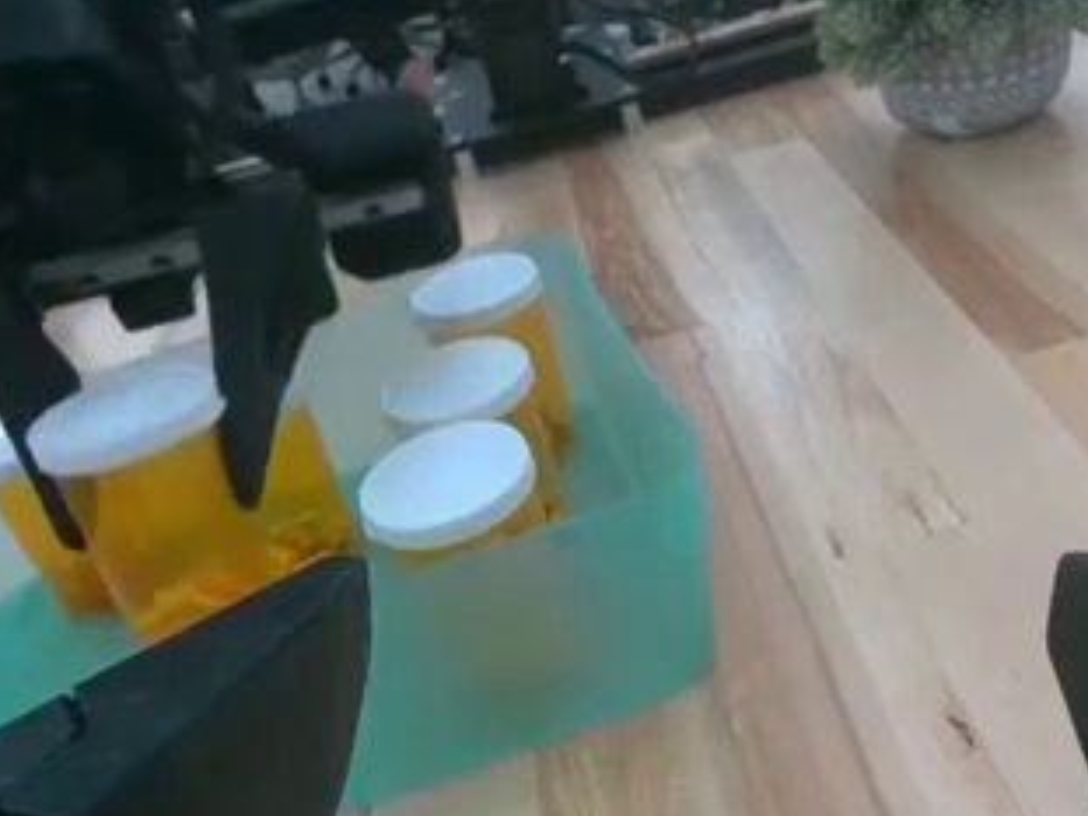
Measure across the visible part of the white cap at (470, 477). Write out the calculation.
True size ≈ 4.3 cm
Opposite edges: (360, 515), (533, 457)
Size in the image = √((533 − 360)² + (515 − 457)²) = 182 px
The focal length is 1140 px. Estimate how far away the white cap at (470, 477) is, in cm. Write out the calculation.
Depth = focal length × true size / size in the image = 1140 × 4.3 / 182 = 26.9 cm
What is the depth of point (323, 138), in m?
0.30
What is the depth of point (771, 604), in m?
0.32
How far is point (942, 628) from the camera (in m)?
0.29
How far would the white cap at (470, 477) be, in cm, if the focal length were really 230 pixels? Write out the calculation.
Depth = focal length × true size / size in the image = 230 × 4.3 / 182 = 5.4 cm
